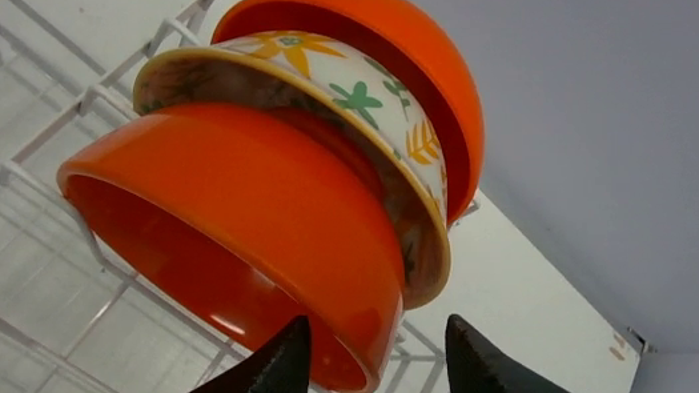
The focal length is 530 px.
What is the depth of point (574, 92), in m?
0.47
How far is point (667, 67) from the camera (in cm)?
41.2
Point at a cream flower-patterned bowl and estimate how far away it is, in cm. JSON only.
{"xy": [280, 68], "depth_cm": 12.6}
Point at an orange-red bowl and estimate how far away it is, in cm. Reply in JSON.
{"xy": [234, 213], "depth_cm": 11.4}
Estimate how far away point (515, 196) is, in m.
0.62
